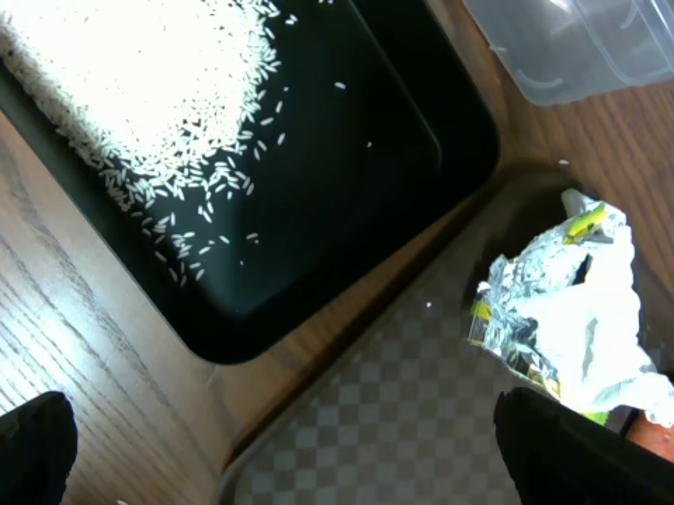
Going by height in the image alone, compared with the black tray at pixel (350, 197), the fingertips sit lower.
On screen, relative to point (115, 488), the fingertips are higher.
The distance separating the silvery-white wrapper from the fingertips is 221 mm.
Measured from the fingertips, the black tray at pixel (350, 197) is 175 mm away.
